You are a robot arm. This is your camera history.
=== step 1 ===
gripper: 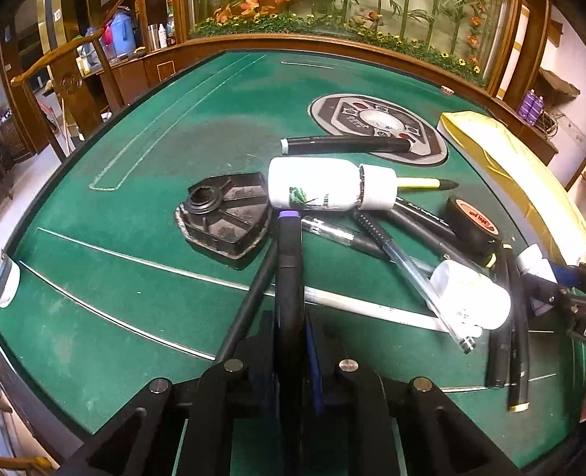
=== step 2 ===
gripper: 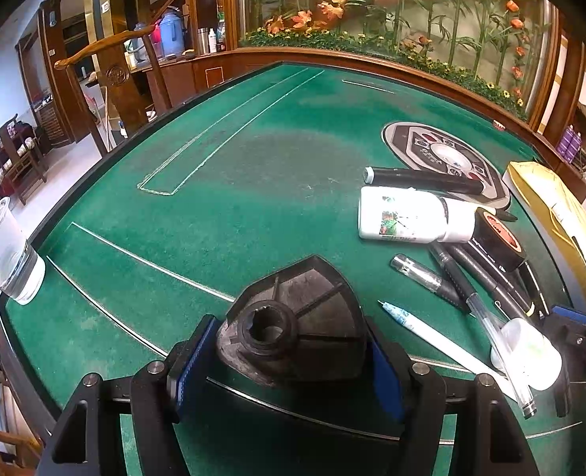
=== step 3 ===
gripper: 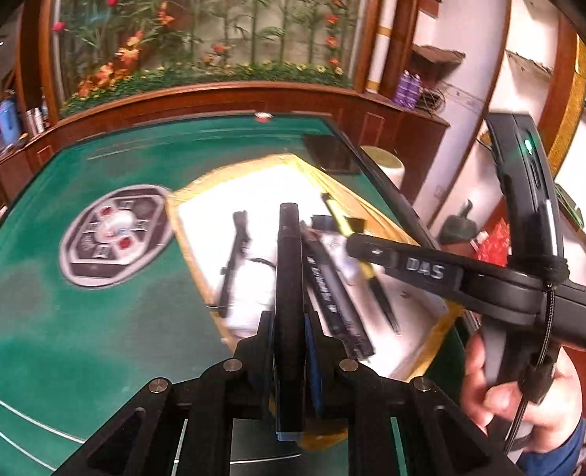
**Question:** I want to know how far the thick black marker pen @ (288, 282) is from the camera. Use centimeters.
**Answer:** 12.7 centimeters or so.

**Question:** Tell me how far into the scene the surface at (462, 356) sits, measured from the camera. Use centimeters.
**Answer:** Roughly 19.1 centimeters from the viewpoint.

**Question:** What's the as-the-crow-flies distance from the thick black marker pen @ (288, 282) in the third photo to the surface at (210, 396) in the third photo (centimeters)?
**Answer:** 7.6 centimeters or so.

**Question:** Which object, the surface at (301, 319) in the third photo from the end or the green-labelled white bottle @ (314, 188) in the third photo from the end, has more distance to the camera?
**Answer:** The green-labelled white bottle @ (314, 188) in the third photo from the end sits farther back.

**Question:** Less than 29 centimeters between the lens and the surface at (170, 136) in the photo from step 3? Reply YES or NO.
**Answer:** NO

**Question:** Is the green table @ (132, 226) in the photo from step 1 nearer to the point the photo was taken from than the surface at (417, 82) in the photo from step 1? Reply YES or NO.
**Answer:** YES

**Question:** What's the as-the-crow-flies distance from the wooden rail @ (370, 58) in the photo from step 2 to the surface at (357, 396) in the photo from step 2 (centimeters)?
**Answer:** approx 135.0 centimeters

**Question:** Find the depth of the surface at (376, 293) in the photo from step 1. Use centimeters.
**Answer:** The camera is 14.3 centimeters from the surface at (376, 293) in the photo from step 1.

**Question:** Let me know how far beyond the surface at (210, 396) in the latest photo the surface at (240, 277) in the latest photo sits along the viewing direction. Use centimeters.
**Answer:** Around 12.2 centimeters deeper.

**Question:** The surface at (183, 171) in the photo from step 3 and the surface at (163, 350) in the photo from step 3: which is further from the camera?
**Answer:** I'd go with the surface at (183, 171) in the photo from step 3.

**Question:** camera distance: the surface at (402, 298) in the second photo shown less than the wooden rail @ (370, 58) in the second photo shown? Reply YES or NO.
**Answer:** YES

